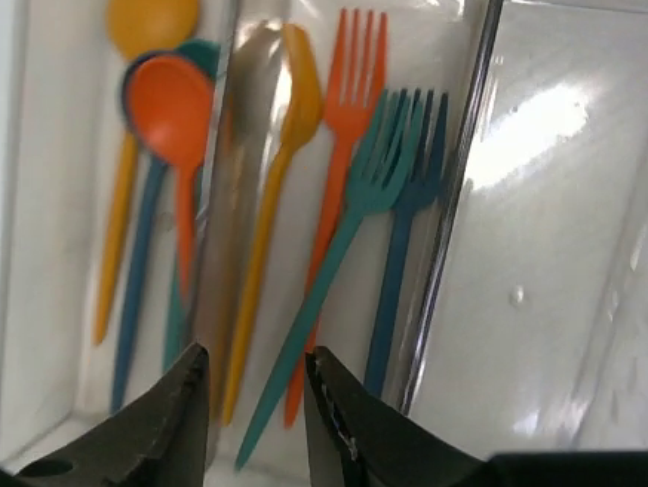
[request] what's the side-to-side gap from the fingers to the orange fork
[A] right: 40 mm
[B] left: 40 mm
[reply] A
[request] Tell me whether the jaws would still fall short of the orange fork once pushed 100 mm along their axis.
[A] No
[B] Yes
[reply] B
